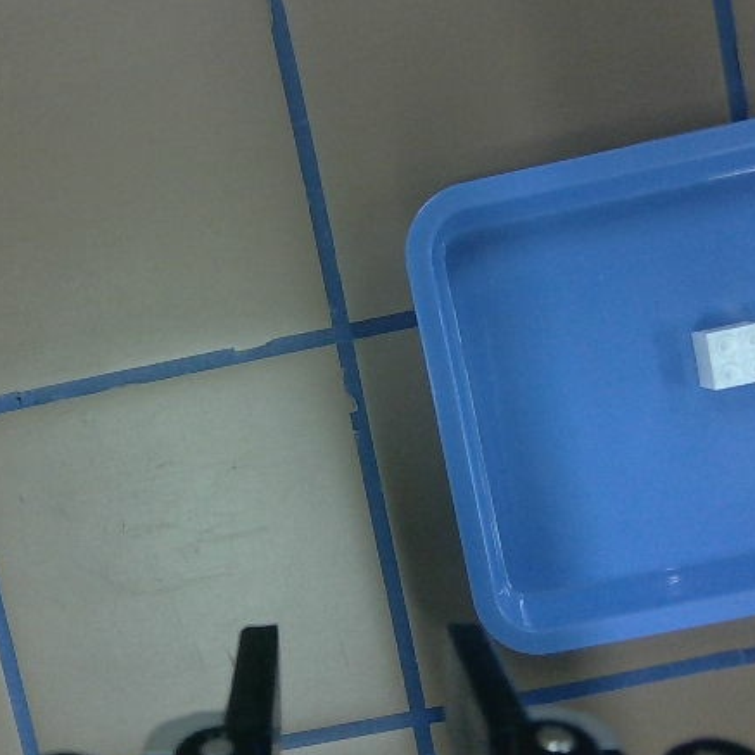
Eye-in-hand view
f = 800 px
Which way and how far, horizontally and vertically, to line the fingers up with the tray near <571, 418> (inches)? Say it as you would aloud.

six inches to the right / zero inches up

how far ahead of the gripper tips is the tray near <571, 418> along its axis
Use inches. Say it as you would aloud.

twelve inches

